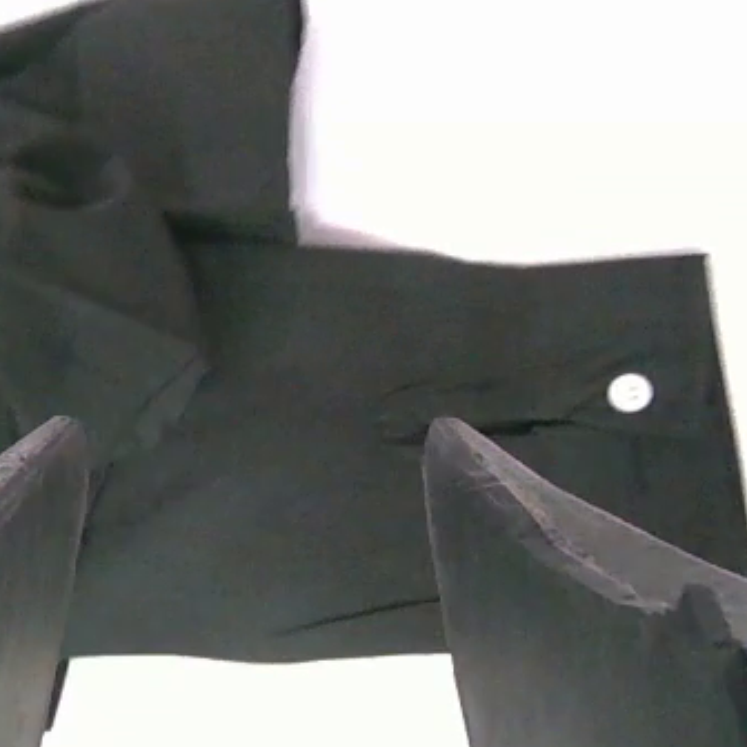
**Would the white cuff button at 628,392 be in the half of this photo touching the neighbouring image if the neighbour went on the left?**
No.

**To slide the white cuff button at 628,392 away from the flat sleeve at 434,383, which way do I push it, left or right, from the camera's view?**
Right.

